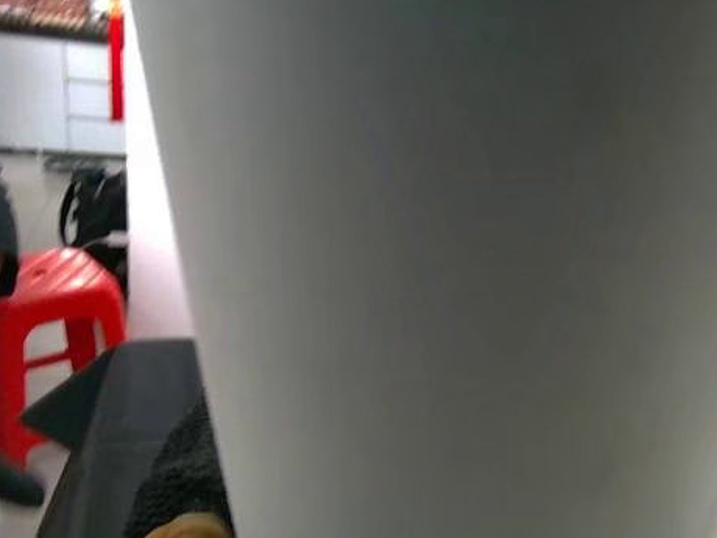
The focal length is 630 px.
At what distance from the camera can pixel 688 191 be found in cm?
4.1

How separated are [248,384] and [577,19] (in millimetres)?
38

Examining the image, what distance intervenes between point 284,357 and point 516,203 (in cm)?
2.2

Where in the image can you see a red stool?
[44,307]

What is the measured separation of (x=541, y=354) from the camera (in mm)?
45

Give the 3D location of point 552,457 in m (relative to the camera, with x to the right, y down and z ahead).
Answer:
(0.016, 0.015, 0.050)

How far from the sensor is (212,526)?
0.202ft

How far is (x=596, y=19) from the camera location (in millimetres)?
37

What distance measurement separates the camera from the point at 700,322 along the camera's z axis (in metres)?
0.046

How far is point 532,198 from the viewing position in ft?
0.134

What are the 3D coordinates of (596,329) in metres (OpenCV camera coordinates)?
(0.017, 0.004, 0.045)

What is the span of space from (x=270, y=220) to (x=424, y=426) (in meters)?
0.020

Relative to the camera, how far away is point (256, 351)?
0.052m

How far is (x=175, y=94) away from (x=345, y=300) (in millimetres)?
20

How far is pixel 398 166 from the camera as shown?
41mm

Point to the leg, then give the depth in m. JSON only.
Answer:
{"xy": [480, 307], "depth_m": 0.044}
